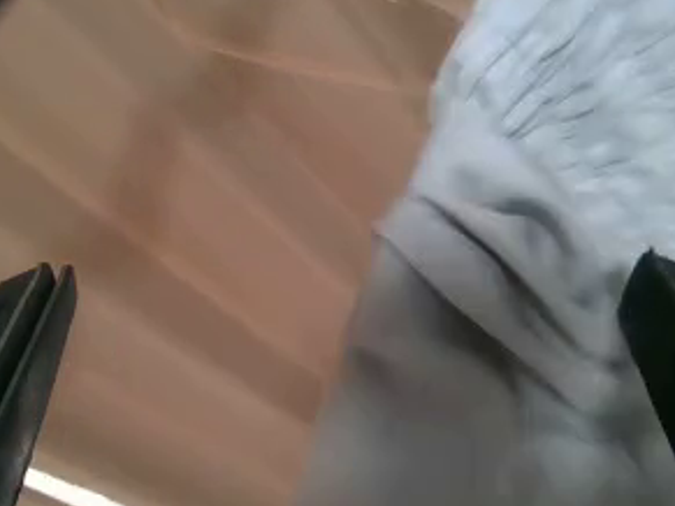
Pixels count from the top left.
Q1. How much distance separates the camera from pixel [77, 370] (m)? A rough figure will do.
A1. Roughly 0.78 metres from the viewpoint.

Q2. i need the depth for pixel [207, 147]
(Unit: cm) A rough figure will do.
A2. Somewhere near 80 centimetres.

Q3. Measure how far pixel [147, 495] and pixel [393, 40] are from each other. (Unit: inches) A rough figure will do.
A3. I'd say 24 inches.

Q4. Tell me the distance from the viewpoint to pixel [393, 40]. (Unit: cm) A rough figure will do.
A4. 94 centimetres or so.

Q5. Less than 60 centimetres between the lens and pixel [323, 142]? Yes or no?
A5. No

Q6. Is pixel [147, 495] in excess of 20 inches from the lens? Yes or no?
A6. Yes

